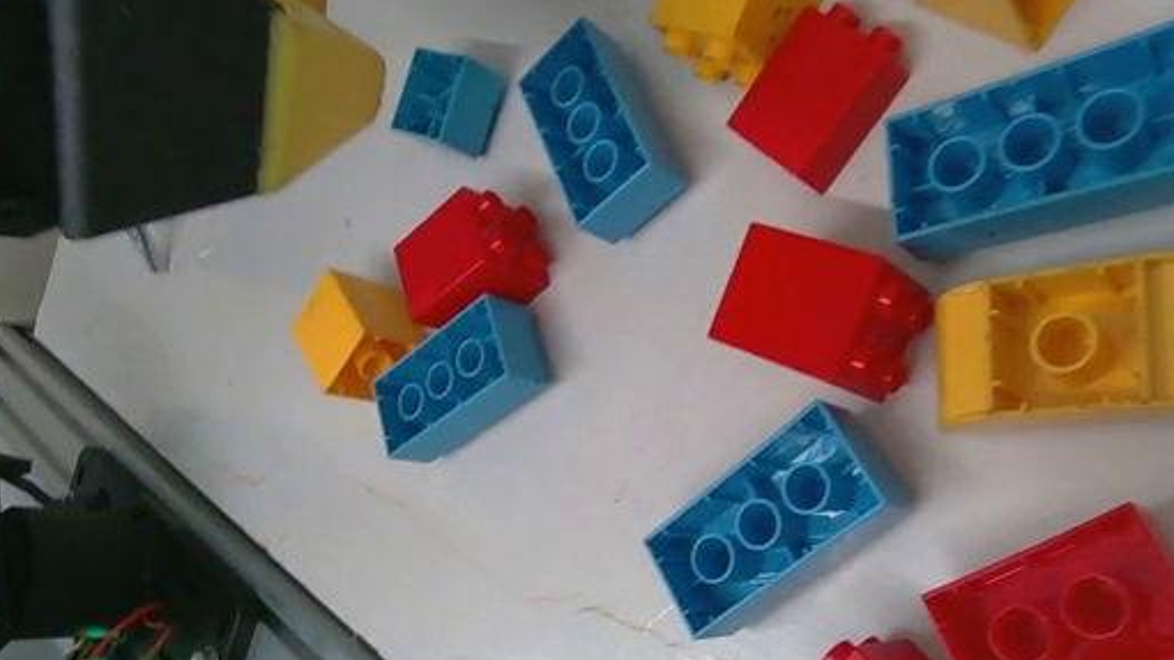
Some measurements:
(1) What's the actual width across the small blue lego at <482, 366>, in m?
Solution: 0.038 m
(2) I need to know which of the small blue lego at <482, 366> and the blue brick at <1080, 139> is farther from the camera.
Solution: the small blue lego
(3) Guess the length of the small blue lego at <482, 366>. Use m.
Solution: 0.068 m
